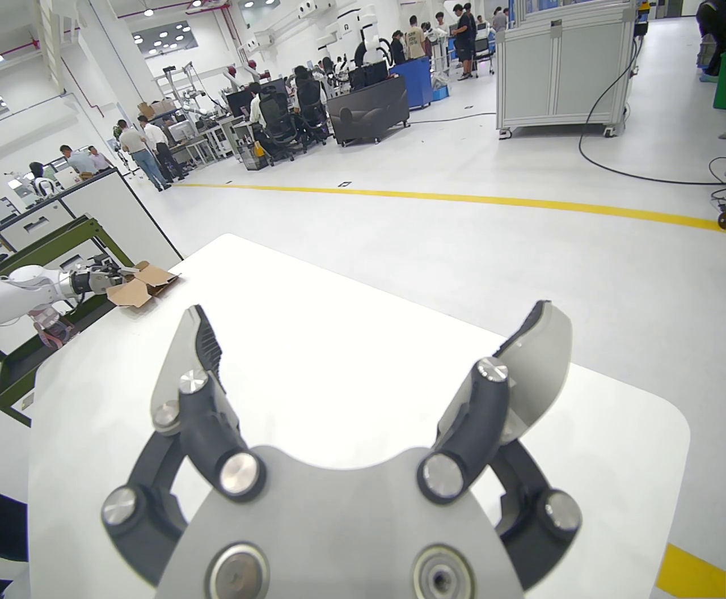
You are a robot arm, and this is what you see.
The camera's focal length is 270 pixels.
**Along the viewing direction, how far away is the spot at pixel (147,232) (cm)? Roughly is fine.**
around 146 cm

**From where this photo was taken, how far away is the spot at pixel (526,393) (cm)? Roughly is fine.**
around 7 cm

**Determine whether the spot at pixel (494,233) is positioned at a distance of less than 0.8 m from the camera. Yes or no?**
no

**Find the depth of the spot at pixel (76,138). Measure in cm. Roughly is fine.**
around 442 cm

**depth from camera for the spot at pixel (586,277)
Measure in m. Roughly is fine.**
around 1.10 m

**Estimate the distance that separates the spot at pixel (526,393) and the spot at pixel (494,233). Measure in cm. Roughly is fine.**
around 160 cm

